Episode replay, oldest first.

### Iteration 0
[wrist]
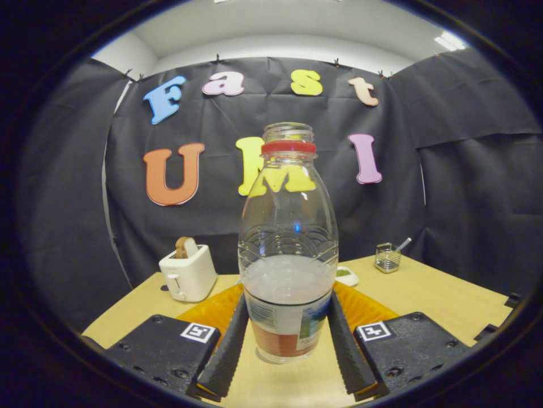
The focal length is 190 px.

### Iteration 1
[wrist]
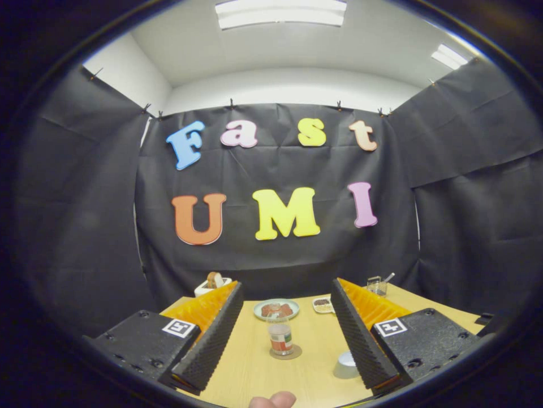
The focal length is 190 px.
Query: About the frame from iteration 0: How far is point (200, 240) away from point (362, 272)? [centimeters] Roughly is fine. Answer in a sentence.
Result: The distance from point (200, 240) to point (362, 272) is 65 centimetres.
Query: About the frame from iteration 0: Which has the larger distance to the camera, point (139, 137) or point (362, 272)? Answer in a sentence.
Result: Of the two, point (139, 137) and point (362, 272), the farther is point (139, 137).
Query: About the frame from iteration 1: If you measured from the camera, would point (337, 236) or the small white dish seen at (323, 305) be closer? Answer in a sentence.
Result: Between point (337, 236) and the small white dish seen at (323, 305), the one that comes first in depth is the small white dish seen at (323, 305).
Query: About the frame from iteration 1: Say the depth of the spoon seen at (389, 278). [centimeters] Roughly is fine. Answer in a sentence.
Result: From where the picture was taken, the spoon seen at (389, 278) is about 67 centimetres away.
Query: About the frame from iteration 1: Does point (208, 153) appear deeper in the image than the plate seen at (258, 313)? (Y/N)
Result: Y
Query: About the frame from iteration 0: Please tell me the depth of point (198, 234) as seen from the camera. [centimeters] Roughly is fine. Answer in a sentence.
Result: Seen from the camera, point (198, 234) lies at a depth of 73 centimetres.
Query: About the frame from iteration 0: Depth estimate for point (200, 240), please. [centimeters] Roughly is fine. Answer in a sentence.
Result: The depth at point (200, 240) is 73 centimetres.
